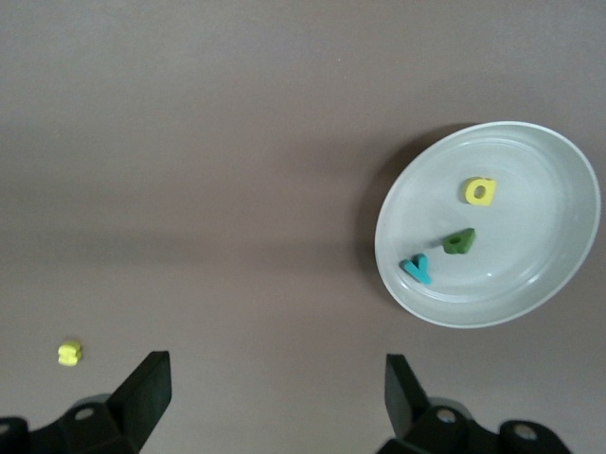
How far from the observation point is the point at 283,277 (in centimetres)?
36.5

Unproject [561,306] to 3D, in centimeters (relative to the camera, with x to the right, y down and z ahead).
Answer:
(27.0, 8.3, 38.3)

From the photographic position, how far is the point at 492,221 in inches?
13.45

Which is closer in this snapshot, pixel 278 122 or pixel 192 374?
pixel 278 122

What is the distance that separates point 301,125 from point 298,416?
0.34 meters

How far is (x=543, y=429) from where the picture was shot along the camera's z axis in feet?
0.31

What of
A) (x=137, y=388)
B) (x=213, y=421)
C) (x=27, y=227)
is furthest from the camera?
(x=213, y=421)

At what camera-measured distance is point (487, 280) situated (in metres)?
0.37

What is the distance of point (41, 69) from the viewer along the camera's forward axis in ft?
0.95

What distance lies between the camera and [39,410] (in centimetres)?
42.5

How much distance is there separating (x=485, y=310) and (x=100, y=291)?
38.8 cm

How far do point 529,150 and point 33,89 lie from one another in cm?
41.4

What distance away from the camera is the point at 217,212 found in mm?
338

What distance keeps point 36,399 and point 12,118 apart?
0.32 metres

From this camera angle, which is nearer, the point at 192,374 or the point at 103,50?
the point at 103,50

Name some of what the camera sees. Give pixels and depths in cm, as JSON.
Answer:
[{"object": "beige plate", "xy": [549, 283], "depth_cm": 35.0}]

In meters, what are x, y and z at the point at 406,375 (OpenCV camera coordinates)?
(0.035, 0.051, 0.127)

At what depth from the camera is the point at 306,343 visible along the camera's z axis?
1.301 ft
